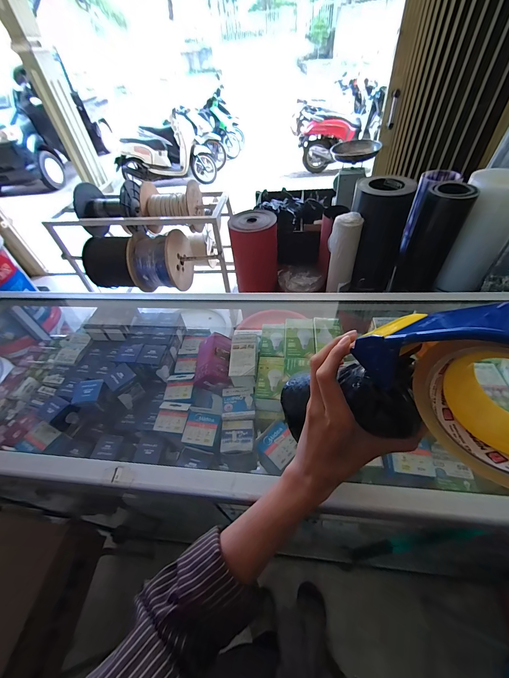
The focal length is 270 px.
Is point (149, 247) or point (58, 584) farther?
point (149, 247)

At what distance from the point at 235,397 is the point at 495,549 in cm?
81.0

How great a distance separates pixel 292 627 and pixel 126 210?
1.857 metres

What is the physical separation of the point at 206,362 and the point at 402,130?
7.417 ft

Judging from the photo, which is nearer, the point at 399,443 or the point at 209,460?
the point at 399,443

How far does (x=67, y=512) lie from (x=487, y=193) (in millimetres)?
1990

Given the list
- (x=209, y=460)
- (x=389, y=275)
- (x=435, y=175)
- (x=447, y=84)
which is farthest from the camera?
(x=447, y=84)

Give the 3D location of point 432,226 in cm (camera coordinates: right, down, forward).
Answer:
(76.4, -48.2, 114.0)

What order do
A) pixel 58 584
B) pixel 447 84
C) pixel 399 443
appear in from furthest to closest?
pixel 447 84 → pixel 58 584 → pixel 399 443

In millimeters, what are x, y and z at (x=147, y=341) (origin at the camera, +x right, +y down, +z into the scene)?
(-240, 6, 595)

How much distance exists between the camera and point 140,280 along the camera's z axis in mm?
1617

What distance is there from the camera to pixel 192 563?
0.869 feet

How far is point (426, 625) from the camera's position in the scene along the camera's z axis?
1048 millimetres

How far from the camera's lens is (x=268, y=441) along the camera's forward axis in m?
0.485

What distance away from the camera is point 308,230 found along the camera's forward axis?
5.022ft

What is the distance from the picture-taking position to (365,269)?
4.334ft

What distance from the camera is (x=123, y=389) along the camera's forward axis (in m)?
0.528

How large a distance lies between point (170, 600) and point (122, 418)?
1.274ft

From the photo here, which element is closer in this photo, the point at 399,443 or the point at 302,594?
the point at 399,443

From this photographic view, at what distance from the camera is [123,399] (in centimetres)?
54.0

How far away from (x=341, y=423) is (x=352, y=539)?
1204 mm

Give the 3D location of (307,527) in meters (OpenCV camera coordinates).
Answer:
(0.230, 0.822, 1.159)

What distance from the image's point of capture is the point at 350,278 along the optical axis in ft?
4.473
